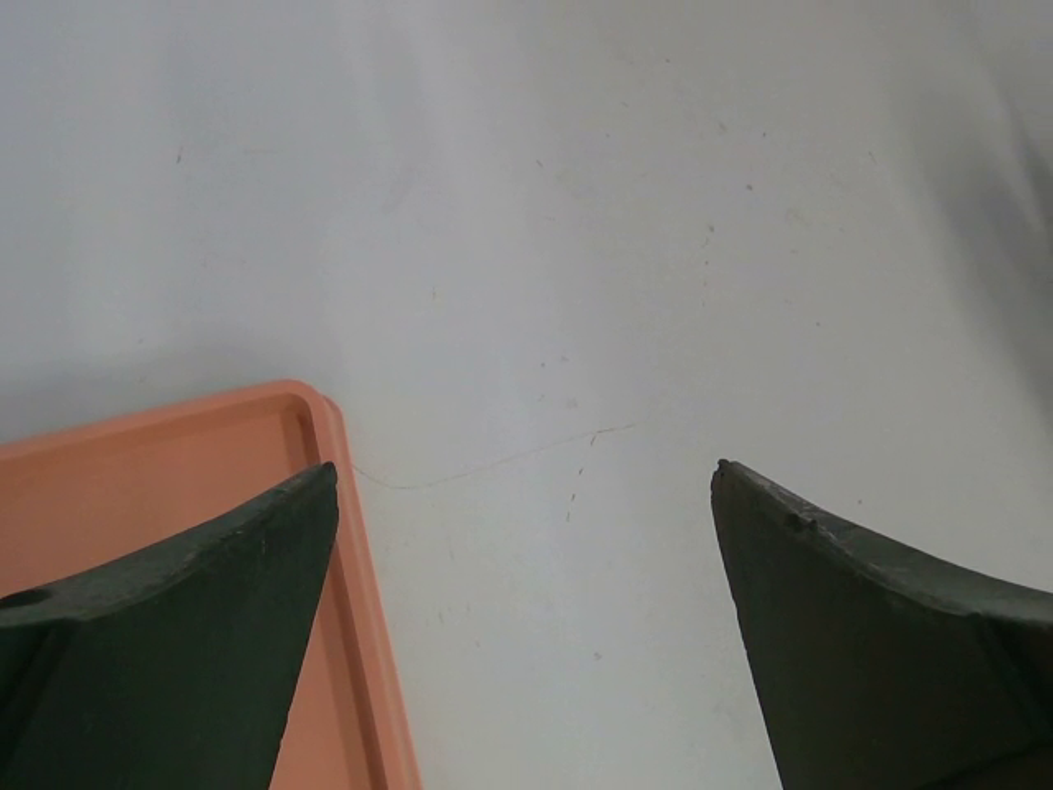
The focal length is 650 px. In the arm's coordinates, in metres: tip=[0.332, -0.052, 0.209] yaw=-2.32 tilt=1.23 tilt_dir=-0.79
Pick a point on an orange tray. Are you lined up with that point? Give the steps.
Orange tray: at (92, 492)
Where the gripper would land if lowered vertically: (483, 563)
Offset right in the image ~ -0.188 m
Offset up in the image ~ 0.029 m
Image right, in the arm's axes = (cos(yaw), sin(yaw)) = (cos(-2.32), sin(-2.32)) = (-0.681, -0.732)
Image up, in the arm's axes = (-sin(yaw), cos(yaw)) = (0.732, -0.681)
Move = offset right * image right + offset up * image up = -0.188 * (-0.681, -0.732) + 0.029 * (0.732, -0.681) = (0.149, 0.118) m
Goal = tip + move = (0.332, -0.052) + (0.149, 0.118) = (0.481, 0.066) m
Distance to move = sqrt(0.149**2 + 0.118**2) = 0.190 m
Lined up (within 0.02 m)? 0.190 >= 0.02, so no
